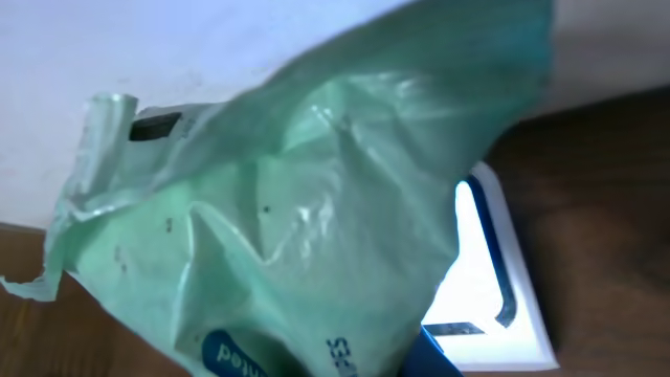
How far off is the crumpled pale green packet near (305, 230) from whoever took this picture, in centimeters? Return JSON.

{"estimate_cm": 7.8}

From this vantage point, how far off is the surface at (653, 37), in centimeters? Return JSON.

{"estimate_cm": 17.7}

Is the surface at (642, 118) nearer to the camera than the surface at (298, 271), or the other way round? Return JSON.

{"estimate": "surface at (298, 271)"}

closer one? the surface at (303, 311) / the surface at (592, 227)
Return JSON.

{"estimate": "surface at (303, 311)"}

Please report the distance between the lens and the surface at (338, 216). (in centimeters) Return JSON.

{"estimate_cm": 7.7}

I need to know: is the surface at (244, 222) over 10 centimetres from the camera? Return JSON.

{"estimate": false}

I want to know how far the surface at (244, 222) is from the crumpled pale green packet near (305, 230). (in centimeters) Return JSON.

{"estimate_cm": 1.6}

